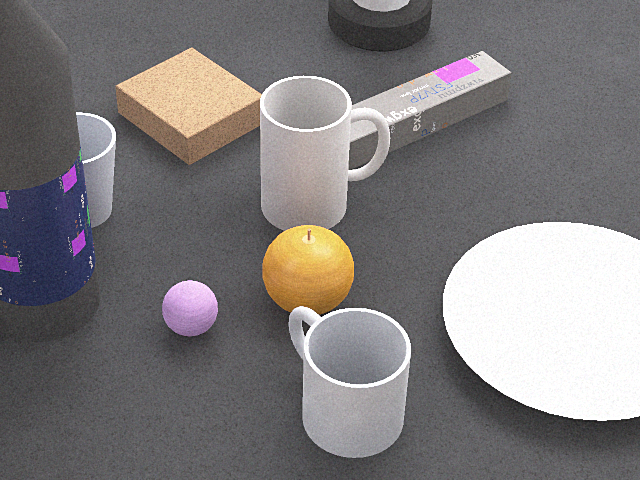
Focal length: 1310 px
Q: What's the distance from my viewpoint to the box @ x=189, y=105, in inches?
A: 46.3 inches.
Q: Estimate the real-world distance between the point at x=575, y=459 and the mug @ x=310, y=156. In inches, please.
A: 12.3 inches.
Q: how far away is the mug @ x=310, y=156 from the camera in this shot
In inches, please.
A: 41.2 inches.
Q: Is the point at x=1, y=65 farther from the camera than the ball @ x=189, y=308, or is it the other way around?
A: The ball @ x=189, y=308.
